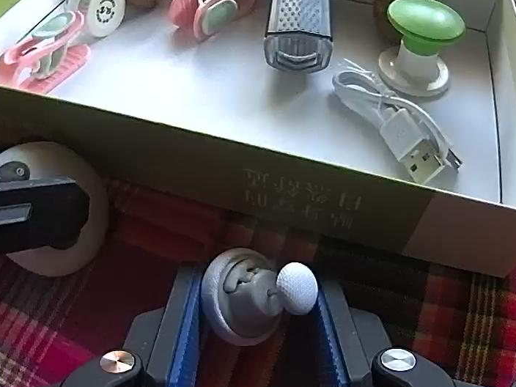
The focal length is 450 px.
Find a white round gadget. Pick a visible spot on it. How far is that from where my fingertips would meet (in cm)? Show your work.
Where the fingertips would meet: pixel (254, 286), depth ≈ 12.9 cm
White round gadget: pixel (248, 297), depth ≈ 10.5 cm
Ahead = object depth - fingertip depth = 10.5 - 12.9 = -2.4 cm
Right of the fingertips ≈ -0.2 cm
Down from the fingertips ≈ -0.4 cm
Distance = √(ahead² + right² + down²) = √((-2.4)² + (-0.2)² + (-0.4)²) = 2.4 cm
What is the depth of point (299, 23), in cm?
17.4
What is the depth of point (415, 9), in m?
0.168
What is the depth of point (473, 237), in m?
0.115
